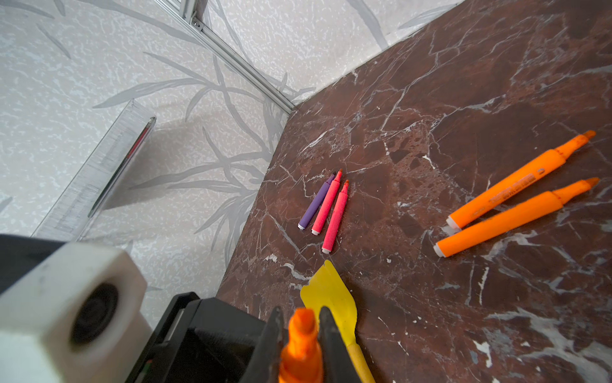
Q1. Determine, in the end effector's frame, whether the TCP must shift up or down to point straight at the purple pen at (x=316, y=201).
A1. down

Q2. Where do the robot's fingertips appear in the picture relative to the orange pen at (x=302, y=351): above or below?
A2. above

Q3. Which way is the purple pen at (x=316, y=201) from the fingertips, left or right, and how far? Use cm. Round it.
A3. right 4

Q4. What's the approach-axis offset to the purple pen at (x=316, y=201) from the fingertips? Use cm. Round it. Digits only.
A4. 30

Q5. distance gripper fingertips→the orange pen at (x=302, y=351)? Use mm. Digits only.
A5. 27

